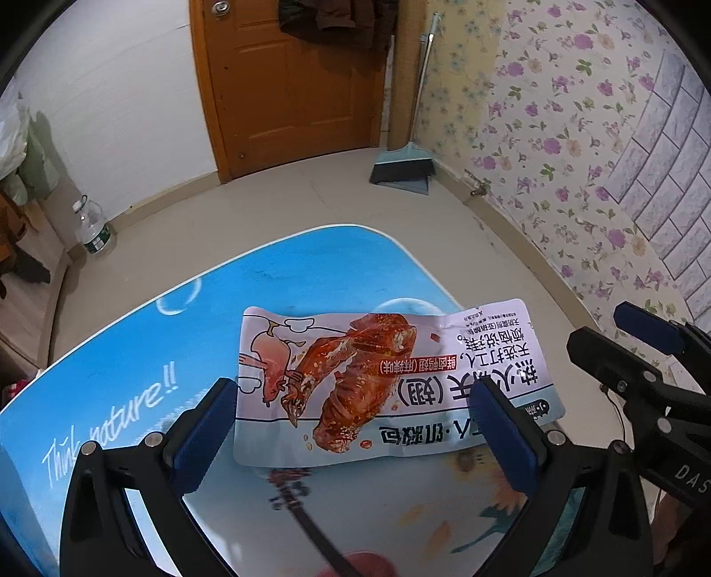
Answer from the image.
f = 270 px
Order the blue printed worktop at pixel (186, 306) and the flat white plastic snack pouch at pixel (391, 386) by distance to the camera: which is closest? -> The flat white plastic snack pouch
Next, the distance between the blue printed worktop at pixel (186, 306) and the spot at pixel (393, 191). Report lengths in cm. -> 117.0 cm
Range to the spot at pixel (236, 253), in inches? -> 36.5 in
